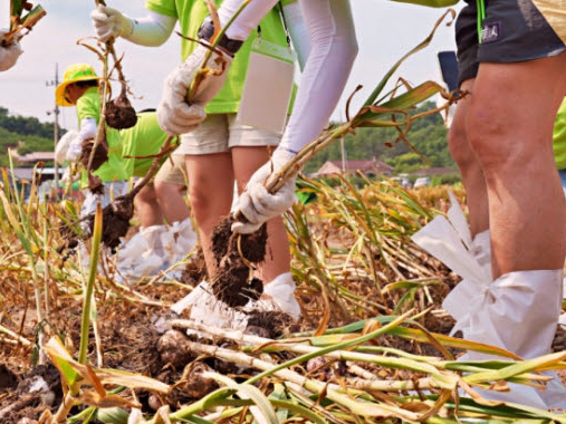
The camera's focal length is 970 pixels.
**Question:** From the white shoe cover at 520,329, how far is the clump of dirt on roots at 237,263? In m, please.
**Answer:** Around 0.523 meters, point to point.

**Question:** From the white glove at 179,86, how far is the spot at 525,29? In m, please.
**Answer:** Around 0.591 meters, point to point.

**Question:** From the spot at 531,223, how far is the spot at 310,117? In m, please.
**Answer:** Around 0.514 meters, point to point.

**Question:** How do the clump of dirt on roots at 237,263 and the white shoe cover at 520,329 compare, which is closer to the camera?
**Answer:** That's the white shoe cover.

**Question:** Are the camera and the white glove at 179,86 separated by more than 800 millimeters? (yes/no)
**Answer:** Yes

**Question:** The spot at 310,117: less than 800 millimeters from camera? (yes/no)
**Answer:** No

